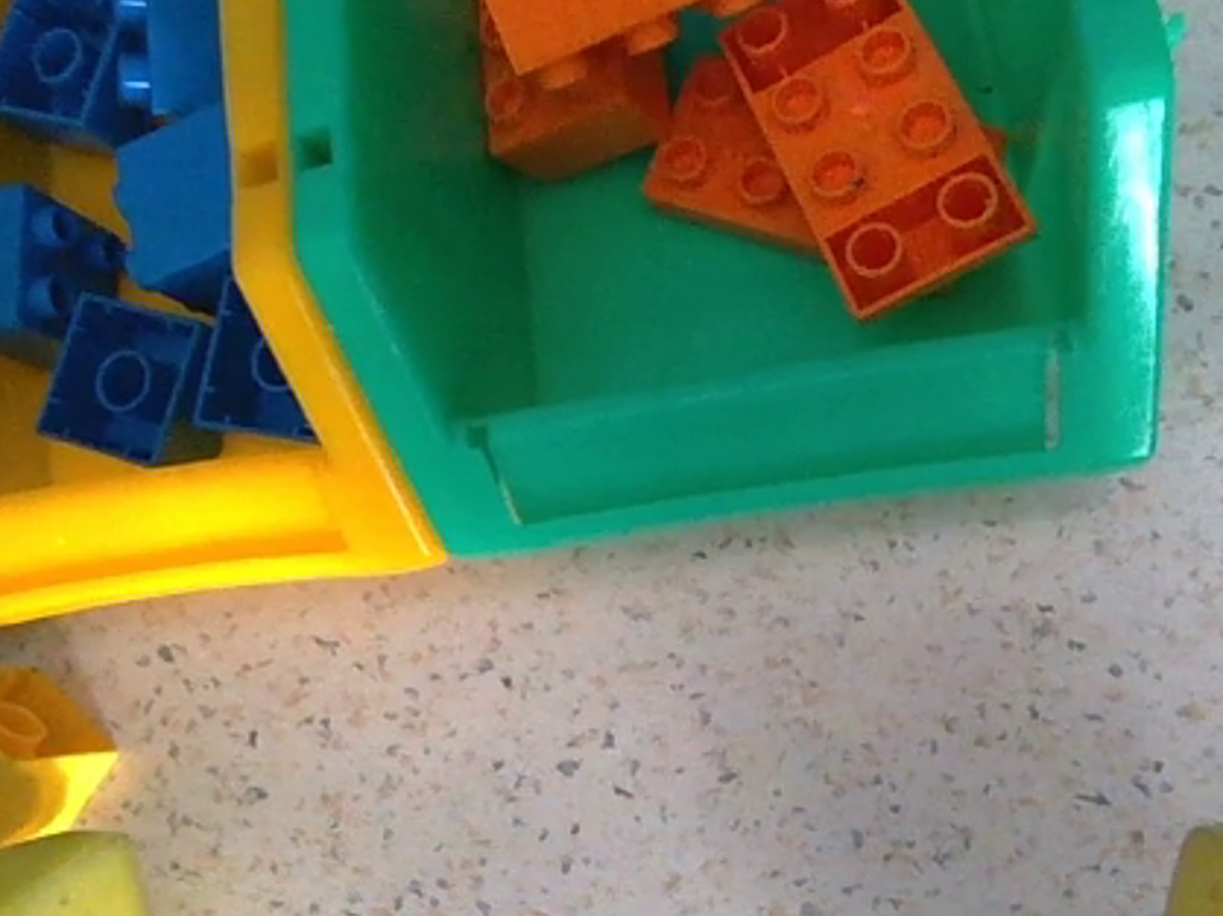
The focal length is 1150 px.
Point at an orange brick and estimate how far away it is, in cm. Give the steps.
Position in the image: (902, 188)
Edges: (789, 178), (957, 89)
Size in pixels = sqrt((957 - 789)^2 + (178 - 89)^2) = 190 px
True size: about 3.1 cm
Depth = focal length * true size / size in pixels = 1150 * 3.1 / 190 = 18.8 cm
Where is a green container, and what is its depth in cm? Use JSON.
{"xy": [583, 364], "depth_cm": 23.2}
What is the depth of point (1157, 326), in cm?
16.0
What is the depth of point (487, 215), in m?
0.22
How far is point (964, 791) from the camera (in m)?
0.21
